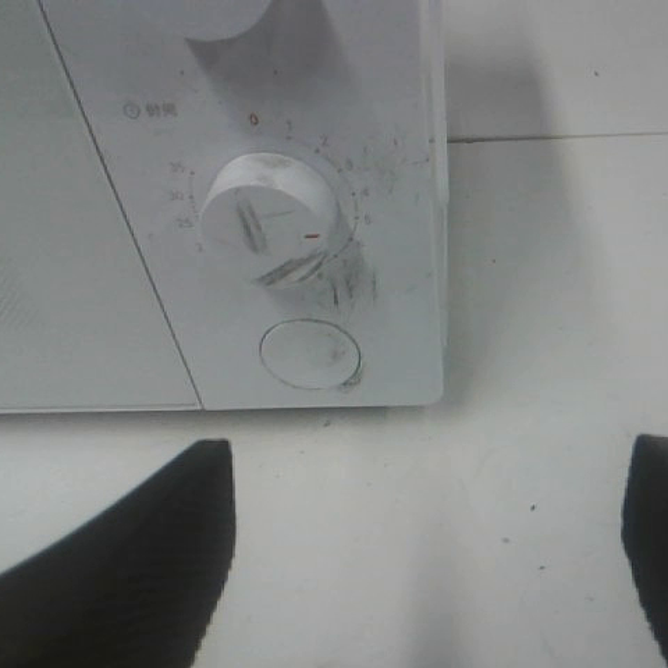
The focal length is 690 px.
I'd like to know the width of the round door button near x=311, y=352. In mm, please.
Around 35 millimeters across.
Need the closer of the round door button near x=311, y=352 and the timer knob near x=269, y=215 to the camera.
The timer knob, it seems.
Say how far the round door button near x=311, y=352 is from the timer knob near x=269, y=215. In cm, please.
The distance is about 7.0 centimeters.
